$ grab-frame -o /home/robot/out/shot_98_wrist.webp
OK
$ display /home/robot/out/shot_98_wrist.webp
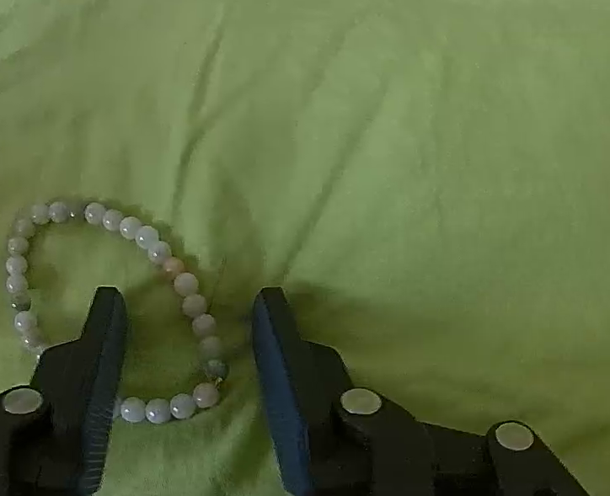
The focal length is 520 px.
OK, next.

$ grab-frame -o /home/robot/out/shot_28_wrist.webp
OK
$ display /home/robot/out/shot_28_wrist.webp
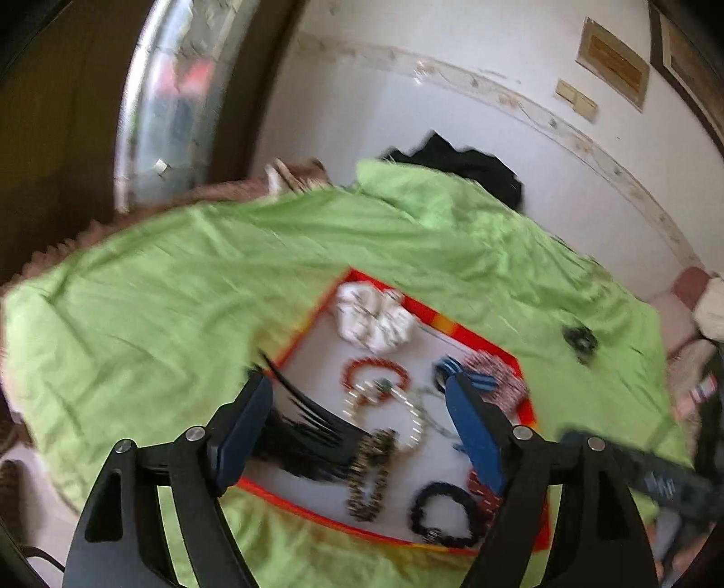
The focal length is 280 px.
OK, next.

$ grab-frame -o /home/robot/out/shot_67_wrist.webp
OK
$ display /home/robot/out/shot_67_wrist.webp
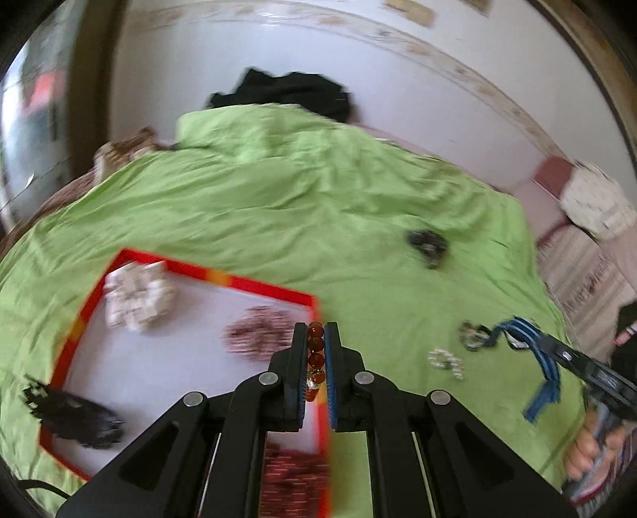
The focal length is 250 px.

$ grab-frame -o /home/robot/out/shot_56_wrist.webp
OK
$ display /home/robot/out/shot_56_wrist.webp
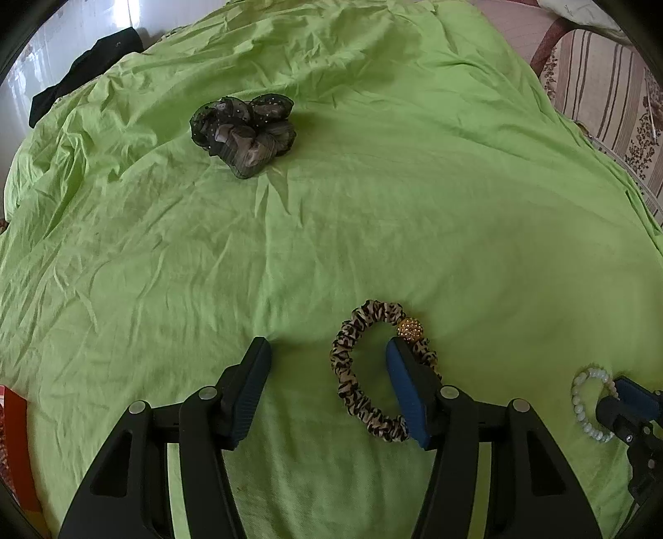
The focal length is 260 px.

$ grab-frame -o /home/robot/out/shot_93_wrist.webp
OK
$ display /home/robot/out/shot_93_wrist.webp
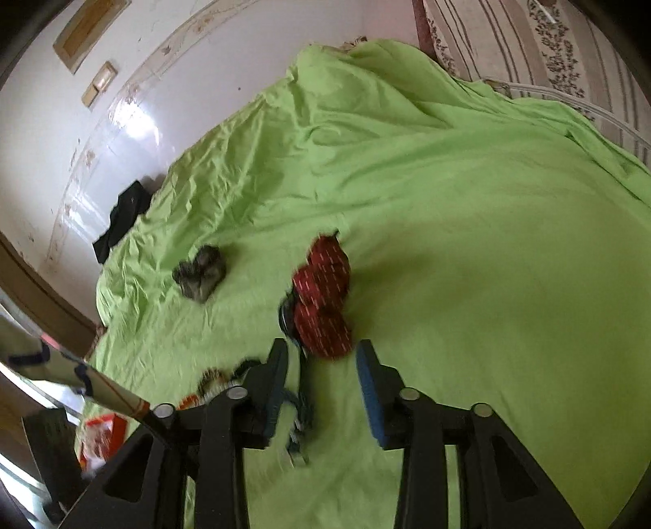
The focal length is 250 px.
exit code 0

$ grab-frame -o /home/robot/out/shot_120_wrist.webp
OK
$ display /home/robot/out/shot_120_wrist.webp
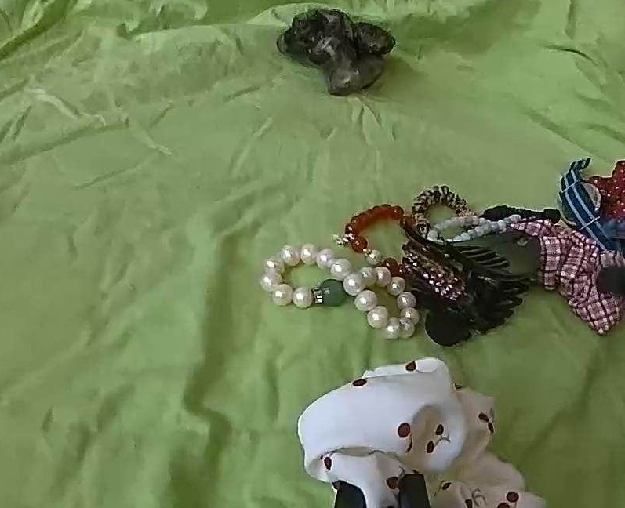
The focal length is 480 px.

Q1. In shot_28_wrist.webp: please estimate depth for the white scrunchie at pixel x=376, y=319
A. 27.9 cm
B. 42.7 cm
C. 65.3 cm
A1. A.

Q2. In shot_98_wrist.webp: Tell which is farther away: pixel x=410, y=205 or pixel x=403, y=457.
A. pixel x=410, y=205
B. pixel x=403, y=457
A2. A.

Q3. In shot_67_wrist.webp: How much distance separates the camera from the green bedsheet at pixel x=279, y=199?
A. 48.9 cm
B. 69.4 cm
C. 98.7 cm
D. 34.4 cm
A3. A.

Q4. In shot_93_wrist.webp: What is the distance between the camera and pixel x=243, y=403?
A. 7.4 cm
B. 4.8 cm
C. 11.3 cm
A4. A.

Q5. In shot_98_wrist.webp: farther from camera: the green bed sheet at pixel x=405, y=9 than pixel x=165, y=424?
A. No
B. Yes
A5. B.

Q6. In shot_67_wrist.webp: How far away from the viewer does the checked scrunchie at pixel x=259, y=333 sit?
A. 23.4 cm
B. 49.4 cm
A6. A.

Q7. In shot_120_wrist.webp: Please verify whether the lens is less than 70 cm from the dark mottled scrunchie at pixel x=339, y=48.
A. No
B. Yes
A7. B.

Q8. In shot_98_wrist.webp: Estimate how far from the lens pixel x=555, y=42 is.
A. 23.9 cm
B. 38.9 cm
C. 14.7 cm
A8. C.

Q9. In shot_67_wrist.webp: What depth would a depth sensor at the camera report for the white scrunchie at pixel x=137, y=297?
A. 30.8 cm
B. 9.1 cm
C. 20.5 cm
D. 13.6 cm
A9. C.

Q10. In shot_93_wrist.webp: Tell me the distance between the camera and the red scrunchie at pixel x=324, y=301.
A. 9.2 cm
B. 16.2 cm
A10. B.

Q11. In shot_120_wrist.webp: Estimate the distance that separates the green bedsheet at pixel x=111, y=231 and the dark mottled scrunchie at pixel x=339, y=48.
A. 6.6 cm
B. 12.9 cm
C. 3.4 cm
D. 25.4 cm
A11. D.

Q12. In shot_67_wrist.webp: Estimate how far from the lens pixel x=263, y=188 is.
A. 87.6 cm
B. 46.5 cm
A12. B.

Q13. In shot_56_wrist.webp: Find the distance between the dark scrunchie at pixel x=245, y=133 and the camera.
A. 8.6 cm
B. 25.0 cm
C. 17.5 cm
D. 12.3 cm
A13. C.

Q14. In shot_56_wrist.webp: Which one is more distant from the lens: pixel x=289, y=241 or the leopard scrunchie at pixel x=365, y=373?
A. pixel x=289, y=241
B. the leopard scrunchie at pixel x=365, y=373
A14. A.

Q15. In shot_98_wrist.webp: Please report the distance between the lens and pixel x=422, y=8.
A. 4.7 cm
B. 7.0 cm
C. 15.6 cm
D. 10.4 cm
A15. C.

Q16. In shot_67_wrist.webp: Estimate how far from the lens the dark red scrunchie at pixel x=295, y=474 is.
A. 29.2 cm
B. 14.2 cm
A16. B.

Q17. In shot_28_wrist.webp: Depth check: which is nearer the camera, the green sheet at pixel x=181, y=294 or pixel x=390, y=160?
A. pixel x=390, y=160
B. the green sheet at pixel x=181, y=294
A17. B.

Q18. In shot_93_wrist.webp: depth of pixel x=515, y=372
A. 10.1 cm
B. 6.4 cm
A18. A.

